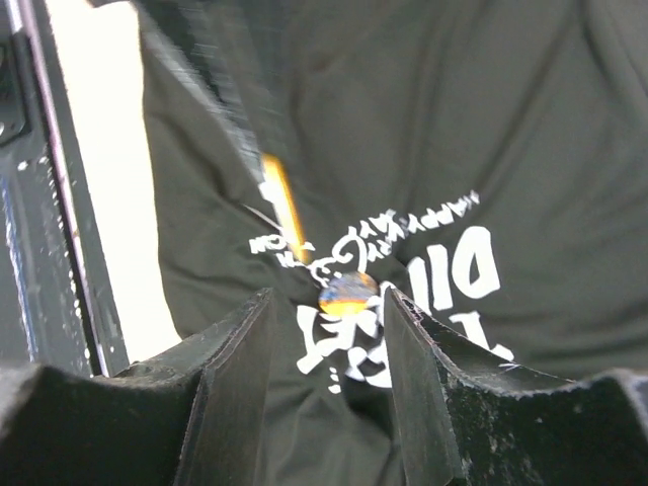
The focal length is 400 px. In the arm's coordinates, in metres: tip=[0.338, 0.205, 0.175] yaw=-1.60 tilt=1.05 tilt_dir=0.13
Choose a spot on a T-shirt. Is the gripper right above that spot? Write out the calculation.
T-shirt: pixel (467, 136)
Spot straight below the gripper: (386, 303)
Error right in the picture ≈ 0.064 m
Error up in the picture ≈ 0.125 m
Picture right, in the arm's axes = (cos(yaw), sin(yaw)) = (cos(-1.60), sin(-1.60)) = (-0.029, -1.000)
Picture up, in the arm's axes = (-sin(yaw), cos(yaw)) = (1.000, -0.029)
Move = error right × picture right + error up × picture up = 0.064 × (-0.029, -1.000) + 0.125 × (1.000, -0.029) = (0.123, -0.068) m
New position = tip + move = (0.338, 0.205) + (0.123, -0.068) = (0.461, 0.137) m
Length of the move = √(0.123² + (-0.068)²) = 0.141 m
Lined up (within 0.02 m)? 0.141 ≥ 0.02, so no
